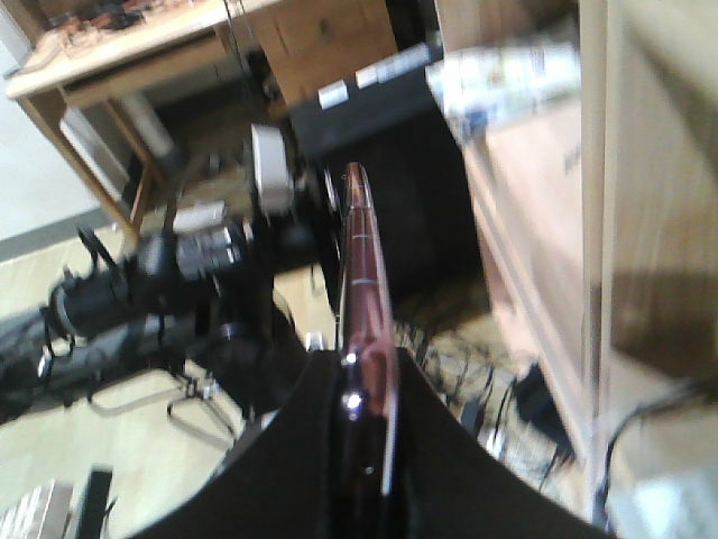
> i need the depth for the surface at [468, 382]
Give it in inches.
About 54.7 in.
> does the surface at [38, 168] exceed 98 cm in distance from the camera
yes
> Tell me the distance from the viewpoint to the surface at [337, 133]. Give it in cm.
Roughly 125.3 cm.
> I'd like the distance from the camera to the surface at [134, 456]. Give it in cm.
Its depth is about 152.4 cm.
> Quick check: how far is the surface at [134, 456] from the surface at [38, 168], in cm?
Estimated: 123.2 cm.
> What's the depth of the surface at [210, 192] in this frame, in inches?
The depth is 91.2 in.
